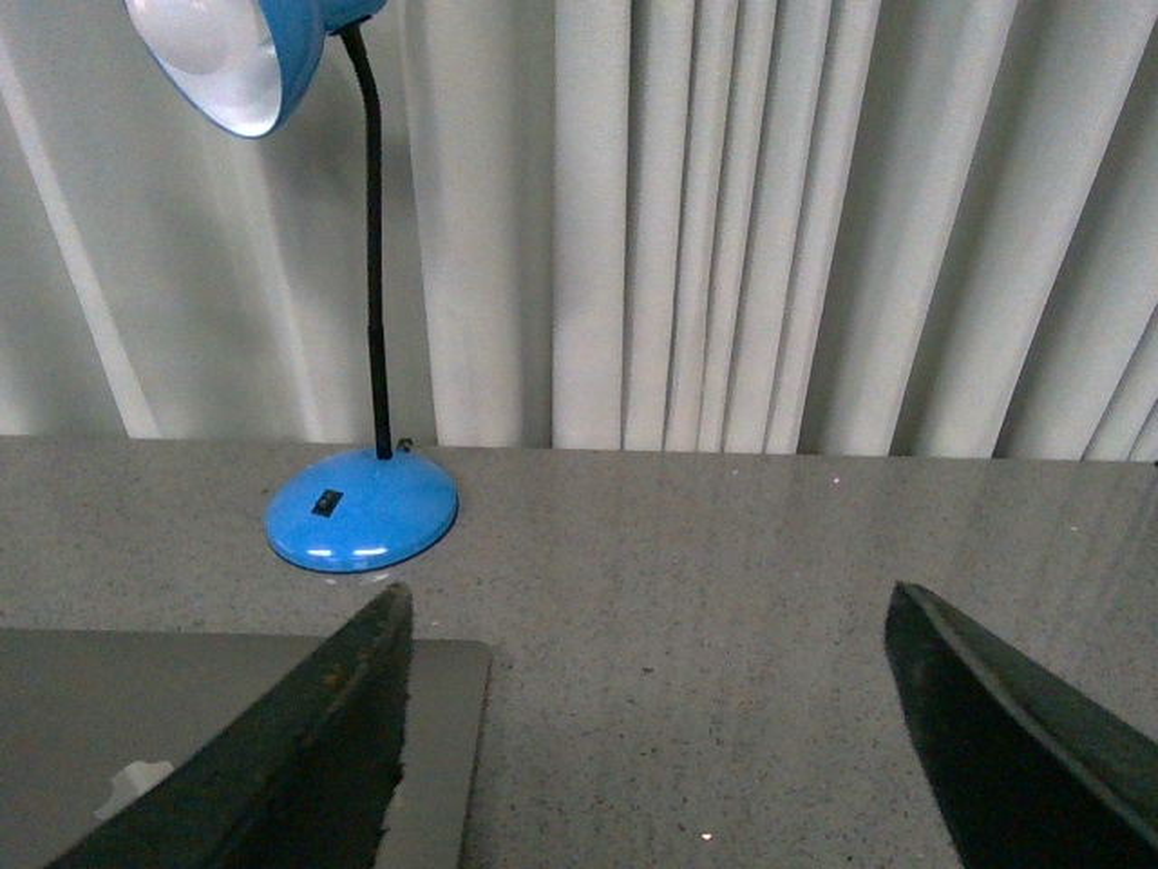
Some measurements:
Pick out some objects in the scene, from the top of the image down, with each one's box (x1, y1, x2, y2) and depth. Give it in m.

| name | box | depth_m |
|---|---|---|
| blue desk lamp | [125, 0, 458, 572] | 0.356 |
| white curtain | [0, 0, 1158, 462] | 0.516 |

